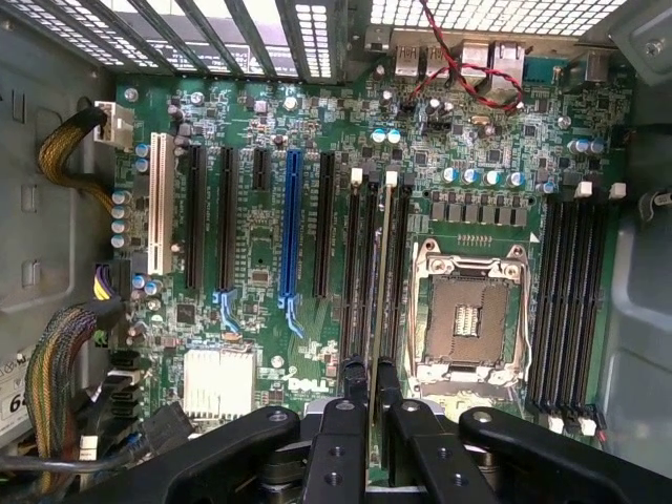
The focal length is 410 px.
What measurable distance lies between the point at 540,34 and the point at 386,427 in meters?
0.216

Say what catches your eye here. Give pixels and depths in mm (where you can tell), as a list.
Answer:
- empty processor socket (467, 315): 265 mm
- ram (381, 294)

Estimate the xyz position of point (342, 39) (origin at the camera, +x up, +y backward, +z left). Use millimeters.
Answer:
(104, -196, -4)

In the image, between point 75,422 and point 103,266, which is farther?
point 103,266

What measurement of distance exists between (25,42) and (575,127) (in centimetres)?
30.4

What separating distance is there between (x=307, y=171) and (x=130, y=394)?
0.184 m

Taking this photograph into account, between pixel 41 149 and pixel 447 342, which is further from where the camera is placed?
pixel 447 342

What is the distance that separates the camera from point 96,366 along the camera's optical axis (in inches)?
10.51

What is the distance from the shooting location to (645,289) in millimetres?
240

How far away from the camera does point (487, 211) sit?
255 millimetres

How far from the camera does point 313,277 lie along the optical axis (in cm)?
25.8

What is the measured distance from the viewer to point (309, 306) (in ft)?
0.879

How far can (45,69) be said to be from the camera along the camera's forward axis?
20.9 centimetres

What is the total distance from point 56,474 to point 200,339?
10.0 cm

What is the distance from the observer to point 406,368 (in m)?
0.268

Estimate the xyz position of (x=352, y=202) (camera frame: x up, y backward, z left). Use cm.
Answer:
(3.4, -25.8, -1.1)

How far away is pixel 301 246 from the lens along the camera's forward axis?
0.867 ft

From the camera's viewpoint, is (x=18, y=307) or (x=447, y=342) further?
(x=447, y=342)
